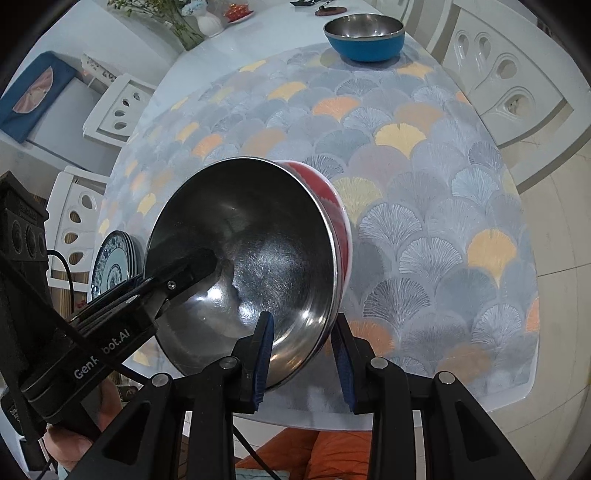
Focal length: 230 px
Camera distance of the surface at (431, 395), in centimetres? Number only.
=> 5.9
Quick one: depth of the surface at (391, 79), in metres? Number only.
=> 0.205
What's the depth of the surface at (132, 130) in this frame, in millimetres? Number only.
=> 545
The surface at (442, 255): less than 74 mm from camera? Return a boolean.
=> False
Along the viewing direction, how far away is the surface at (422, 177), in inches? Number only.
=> 7.0
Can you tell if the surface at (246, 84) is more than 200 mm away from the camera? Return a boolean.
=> True
